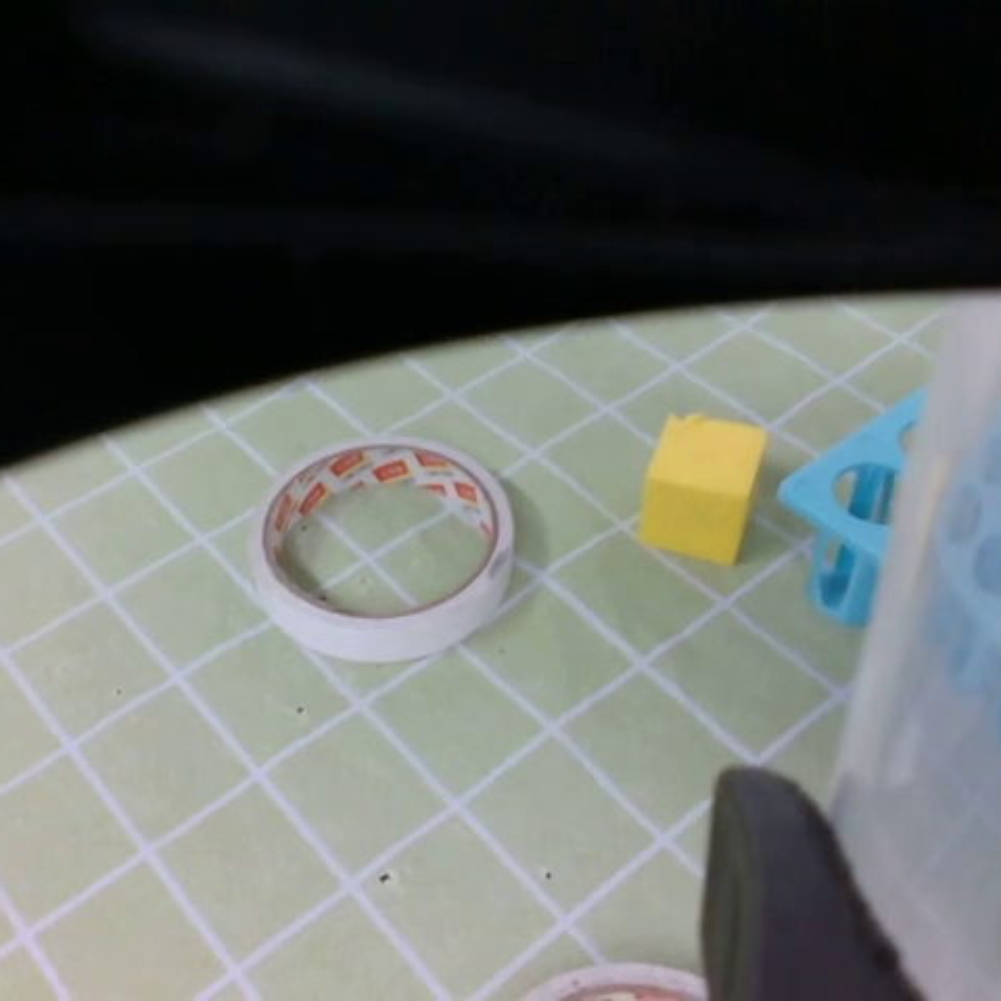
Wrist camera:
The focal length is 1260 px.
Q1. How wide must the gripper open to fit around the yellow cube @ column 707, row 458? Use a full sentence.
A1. The yellow cube @ column 707, row 458 is approximately 0.036 m in width.

